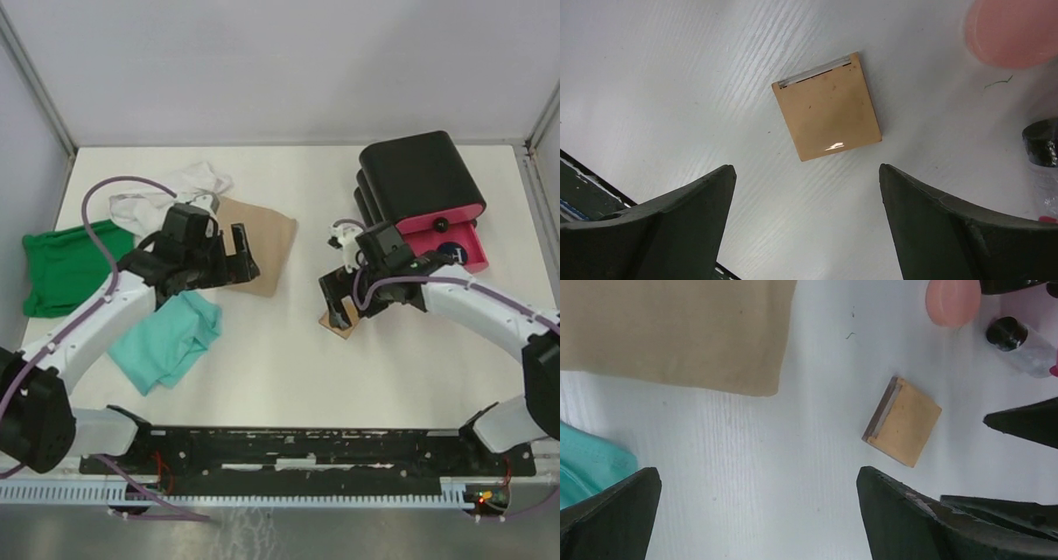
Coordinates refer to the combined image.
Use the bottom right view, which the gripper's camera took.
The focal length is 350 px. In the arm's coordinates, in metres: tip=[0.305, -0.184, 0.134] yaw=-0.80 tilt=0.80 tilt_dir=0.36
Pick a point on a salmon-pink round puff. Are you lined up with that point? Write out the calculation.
Salmon-pink round puff: pixel (952, 294)
Spot straight below the gripper: (696, 430)
Error right in the image ≈ 0.237 m
Error up in the image ≈ 0.114 m
Image right, in the arm's axes = (cos(yaw), sin(yaw)) = (cos(-0.80), sin(-0.80)) = (0.697, -0.717)
Image up, in the arm's axes = (-sin(yaw), cos(yaw)) = (0.717, 0.697)
Move = error right * image right + error up * image up = 0.237 * (0.697, -0.717) + 0.114 * (0.717, 0.697) = (0.247, -0.090) m
Target = tip + move = (0.305, -0.184) + (0.247, -0.090) = (0.552, -0.274) m
Length of the move = sqrt(0.247^2 + (-0.090)^2) = 0.263 m
Lined up (within 0.02 m)? 0.263 >= 0.02, so no
